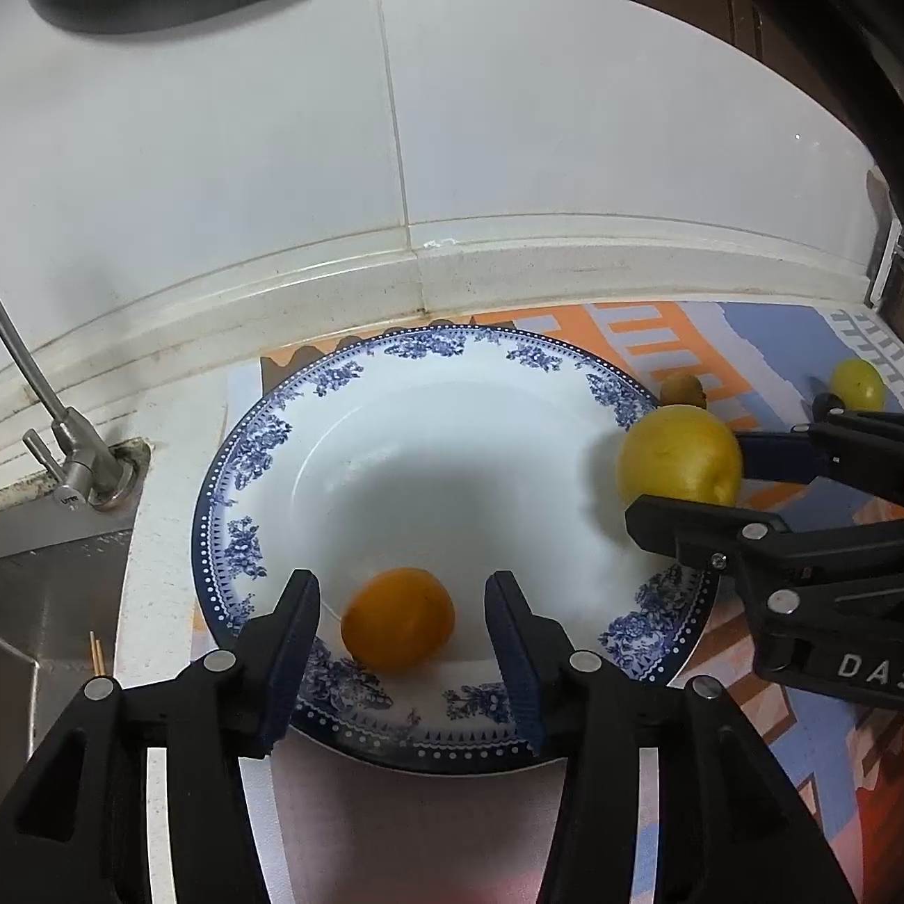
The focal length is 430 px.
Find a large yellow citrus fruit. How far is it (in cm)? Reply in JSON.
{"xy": [680, 464], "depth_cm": 11.4}
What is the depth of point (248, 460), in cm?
18.8
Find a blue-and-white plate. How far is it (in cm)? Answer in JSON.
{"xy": [268, 446], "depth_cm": 19.5}
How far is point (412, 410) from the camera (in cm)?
20.8
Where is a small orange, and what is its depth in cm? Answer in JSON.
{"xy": [398, 619], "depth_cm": 11.6}
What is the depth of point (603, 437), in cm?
18.1
